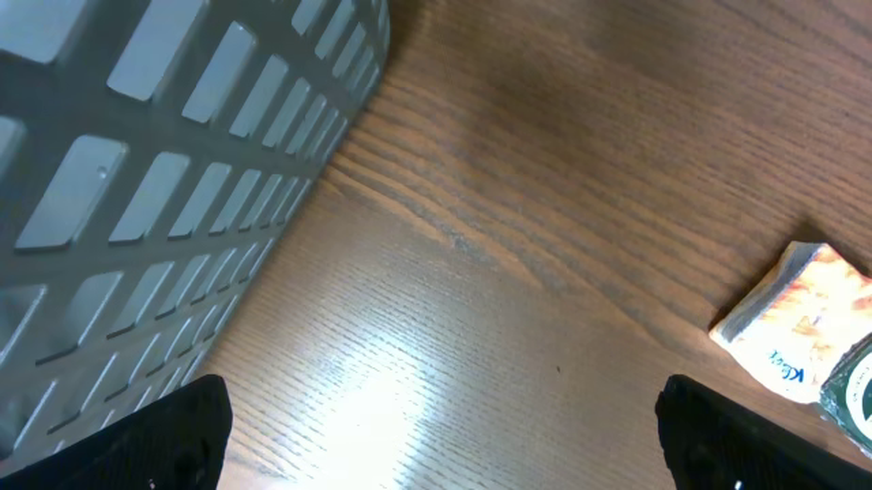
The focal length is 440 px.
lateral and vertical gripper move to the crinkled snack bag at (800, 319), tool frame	7.6 inches to the right, then 2.6 inches down
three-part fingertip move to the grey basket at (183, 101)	2.6 inches to the left, then 2.2 inches up, then 1.9 inches forward
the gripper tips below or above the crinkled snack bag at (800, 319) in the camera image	below
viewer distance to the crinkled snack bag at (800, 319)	9.2 inches
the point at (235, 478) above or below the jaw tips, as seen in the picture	below
